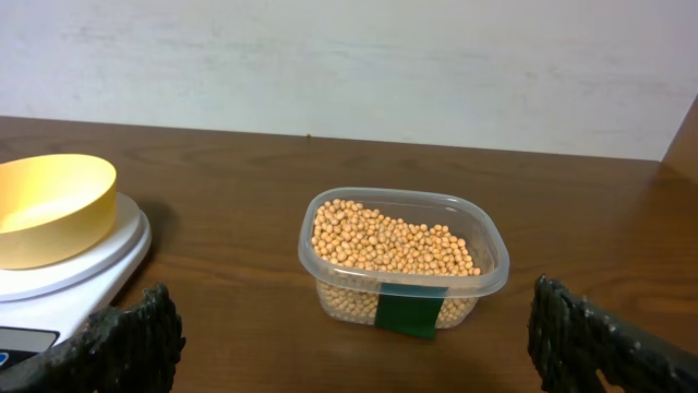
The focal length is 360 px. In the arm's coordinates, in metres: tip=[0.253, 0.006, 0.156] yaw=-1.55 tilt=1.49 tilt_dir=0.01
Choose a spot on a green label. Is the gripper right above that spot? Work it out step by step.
Green label: pixel (409, 306)
Going straight down, the gripper lands: below the image
Error right in the image: about 0.053 m
Error up in the image: about 0.121 m
Image right, in the arm's axes = (cos(yaw), sin(yaw)) = (cos(-1.55), sin(-1.55)) = (0.021, -1.000)
Image up, in the arm's axes = (-sin(yaw), cos(yaw)) = (1.000, 0.021)
Move = error right * image right + error up * image up = 0.053 * (0.021, -1.000) + 0.121 * (1.000, 0.021) = (0.122, -0.050) m
New position = tip + move = (0.253, 0.006) + (0.122, -0.050) = (0.375, -0.044) m
Length of the move = sqrt(0.122^2 + (-0.050)^2) = 0.132 m
Lined up (within 0.02 m)? 0.132 >= 0.02, so no
